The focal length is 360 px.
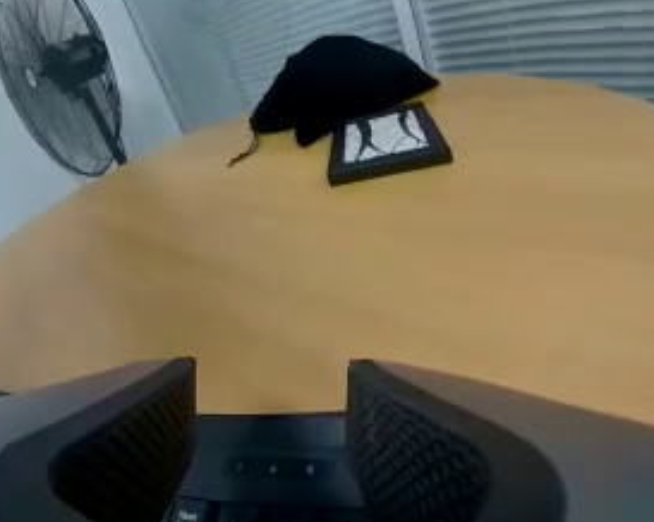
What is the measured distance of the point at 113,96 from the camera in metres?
0.96

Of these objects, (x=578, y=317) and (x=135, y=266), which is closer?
(x=578, y=317)

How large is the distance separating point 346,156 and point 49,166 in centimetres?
131.6

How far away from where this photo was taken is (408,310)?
0.20 metres

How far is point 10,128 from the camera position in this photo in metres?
0.96

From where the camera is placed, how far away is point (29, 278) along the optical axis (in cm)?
36.3

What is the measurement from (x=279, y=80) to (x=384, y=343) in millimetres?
461

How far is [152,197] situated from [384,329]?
39.2 centimetres

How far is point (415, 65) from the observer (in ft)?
1.47

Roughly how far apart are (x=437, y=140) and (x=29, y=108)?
4.024ft

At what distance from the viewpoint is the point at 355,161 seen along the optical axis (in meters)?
0.33

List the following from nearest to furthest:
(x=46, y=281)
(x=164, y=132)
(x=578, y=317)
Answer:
1. (x=578, y=317)
2. (x=46, y=281)
3. (x=164, y=132)

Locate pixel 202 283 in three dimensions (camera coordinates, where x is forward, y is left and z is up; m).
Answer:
(0.270, 0.094, -0.020)

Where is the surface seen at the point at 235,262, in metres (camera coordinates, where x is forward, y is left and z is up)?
(0.281, 0.071, -0.002)

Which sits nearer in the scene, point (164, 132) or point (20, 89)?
point (20, 89)

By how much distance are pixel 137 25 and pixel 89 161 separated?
0.55 metres

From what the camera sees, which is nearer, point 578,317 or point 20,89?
point 578,317

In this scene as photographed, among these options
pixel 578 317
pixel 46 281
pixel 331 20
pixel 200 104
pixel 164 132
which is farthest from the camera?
pixel 164 132

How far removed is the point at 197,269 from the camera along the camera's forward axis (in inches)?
11.31

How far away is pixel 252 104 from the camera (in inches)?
37.43

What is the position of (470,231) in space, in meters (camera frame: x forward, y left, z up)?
(0.237, -0.095, 0.018)

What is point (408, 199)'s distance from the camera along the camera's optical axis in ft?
0.93
